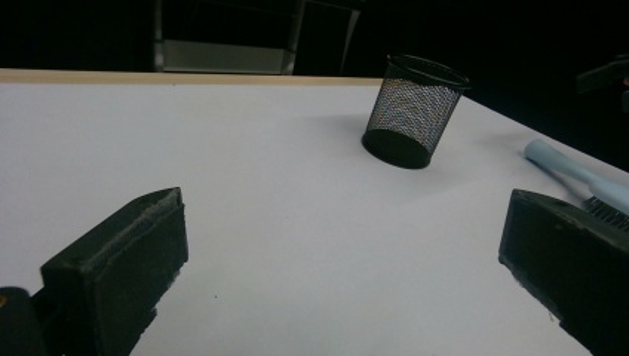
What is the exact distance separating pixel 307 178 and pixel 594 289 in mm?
235

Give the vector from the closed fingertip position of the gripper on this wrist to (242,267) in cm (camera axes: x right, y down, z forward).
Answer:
(-5.3, 4.7, 8.1)

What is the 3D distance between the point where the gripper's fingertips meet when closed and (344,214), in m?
0.149

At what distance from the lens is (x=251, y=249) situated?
20.8 cm

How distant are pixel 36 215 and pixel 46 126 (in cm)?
11.1

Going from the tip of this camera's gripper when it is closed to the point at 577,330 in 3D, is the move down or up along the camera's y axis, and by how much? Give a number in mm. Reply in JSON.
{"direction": "down", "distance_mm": 25}

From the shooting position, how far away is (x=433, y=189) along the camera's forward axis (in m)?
0.330

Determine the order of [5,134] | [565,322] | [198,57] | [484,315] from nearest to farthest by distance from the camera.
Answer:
[565,322], [484,315], [5,134], [198,57]

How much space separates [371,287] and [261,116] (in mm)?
239

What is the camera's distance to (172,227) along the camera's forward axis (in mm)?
80

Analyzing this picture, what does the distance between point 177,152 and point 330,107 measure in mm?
233

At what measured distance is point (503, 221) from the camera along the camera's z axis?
0.311m

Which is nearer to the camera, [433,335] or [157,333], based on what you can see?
[157,333]

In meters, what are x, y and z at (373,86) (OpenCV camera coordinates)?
(0.106, -0.166, 0.584)

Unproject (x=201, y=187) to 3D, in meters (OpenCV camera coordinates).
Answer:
(-0.087, 0.007, 0.246)

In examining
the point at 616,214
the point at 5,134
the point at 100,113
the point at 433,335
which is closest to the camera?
the point at 433,335

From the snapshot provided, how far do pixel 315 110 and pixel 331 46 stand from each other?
71.96 inches

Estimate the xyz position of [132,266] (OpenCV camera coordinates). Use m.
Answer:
(-0.036, 0.018, 0.064)

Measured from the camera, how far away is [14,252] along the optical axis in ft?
0.550

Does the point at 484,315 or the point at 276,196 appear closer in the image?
the point at 484,315

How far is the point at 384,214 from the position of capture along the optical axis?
0.273m

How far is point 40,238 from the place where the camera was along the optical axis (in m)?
0.178

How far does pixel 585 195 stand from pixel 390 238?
333 millimetres

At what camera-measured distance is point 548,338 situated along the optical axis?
0.205 meters

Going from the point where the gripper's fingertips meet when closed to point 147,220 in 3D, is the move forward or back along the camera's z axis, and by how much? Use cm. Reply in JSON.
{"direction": "back", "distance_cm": 4.3}

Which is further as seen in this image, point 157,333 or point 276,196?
point 276,196

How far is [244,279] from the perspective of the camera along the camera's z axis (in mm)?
187
